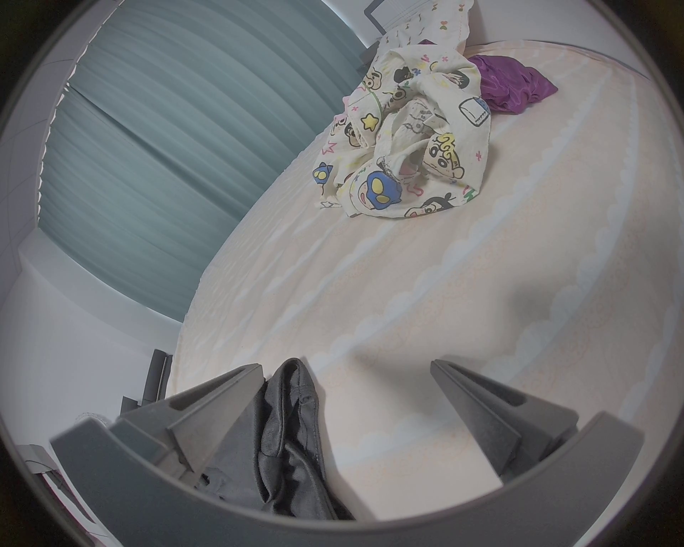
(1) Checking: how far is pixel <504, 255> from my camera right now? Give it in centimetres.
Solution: It's roughly 9.6 cm from the lens.
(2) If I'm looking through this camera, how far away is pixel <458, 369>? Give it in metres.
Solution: Approximately 0.069 m.
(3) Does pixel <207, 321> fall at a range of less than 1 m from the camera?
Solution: Yep.
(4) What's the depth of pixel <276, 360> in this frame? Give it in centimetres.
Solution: Close to 19.1 cm.
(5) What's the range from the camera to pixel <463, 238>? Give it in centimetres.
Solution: Roughly 12.3 cm.
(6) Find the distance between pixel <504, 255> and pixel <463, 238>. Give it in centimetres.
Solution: Around 3.4 cm, point to point.
